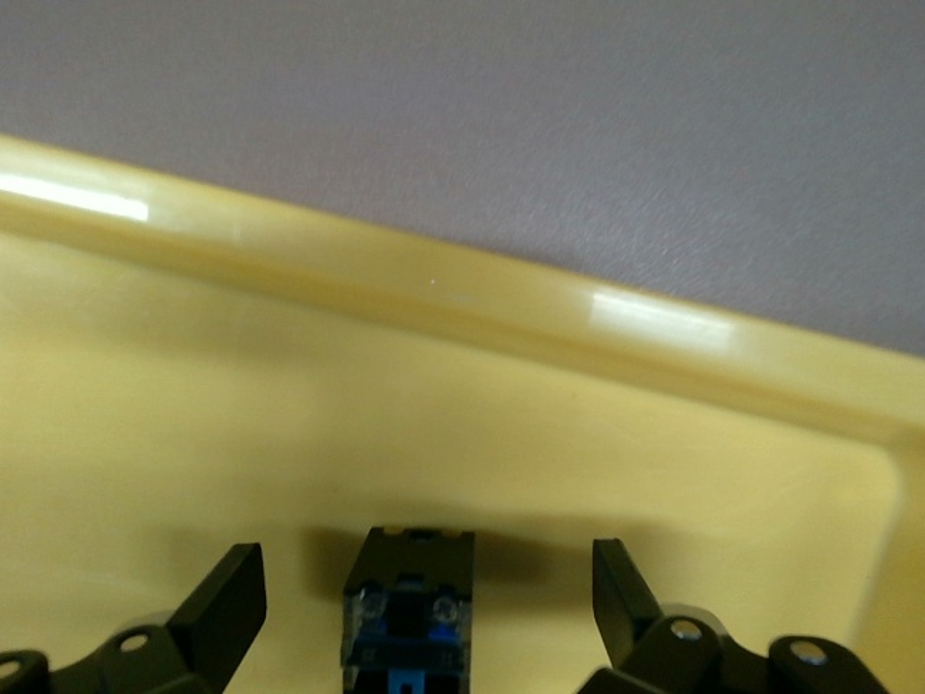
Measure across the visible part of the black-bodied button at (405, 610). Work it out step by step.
Real size: about 2.9 cm
Edge pixels: (343, 609), (471, 613)
Apparent size = sqrt((471 - 343)^2 + (613 - 609)^2) = 128 px
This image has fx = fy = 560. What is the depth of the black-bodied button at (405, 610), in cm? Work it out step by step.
Depth = focal length * real size / apparent size = 560 * 2.9 / 128 = 12.7 cm
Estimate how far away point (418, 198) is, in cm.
14.5
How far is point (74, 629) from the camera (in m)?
0.16
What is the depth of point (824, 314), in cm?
14.5
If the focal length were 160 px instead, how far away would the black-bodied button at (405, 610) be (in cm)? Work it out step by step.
Depth = focal length * real size / apparent size = 160 * 2.9 / 128 = 3.6 cm
